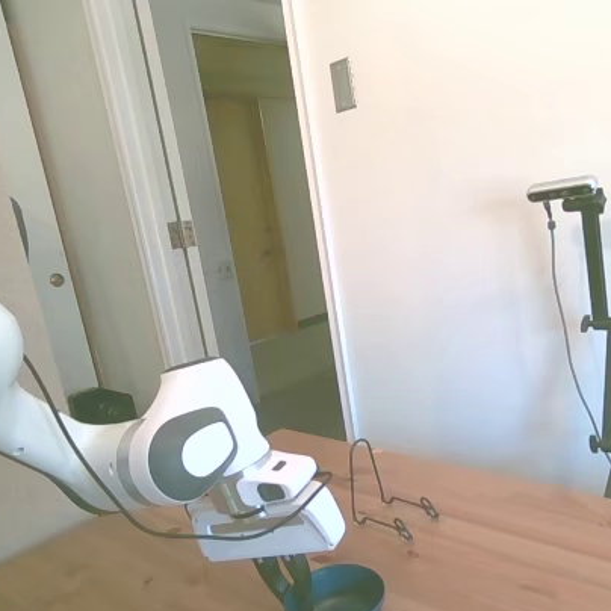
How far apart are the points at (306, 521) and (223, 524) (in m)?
0.121
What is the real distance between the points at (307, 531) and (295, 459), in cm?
8.4
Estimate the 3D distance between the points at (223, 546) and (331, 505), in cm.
16.2
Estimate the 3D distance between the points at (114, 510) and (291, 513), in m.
0.189
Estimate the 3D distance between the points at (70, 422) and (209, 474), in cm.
16.1
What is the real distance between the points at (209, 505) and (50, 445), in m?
0.209
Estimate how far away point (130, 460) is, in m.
0.584
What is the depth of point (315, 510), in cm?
66.7
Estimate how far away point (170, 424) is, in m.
0.591
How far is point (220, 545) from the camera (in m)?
0.747
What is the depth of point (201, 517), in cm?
74.0
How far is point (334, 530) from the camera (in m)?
0.683
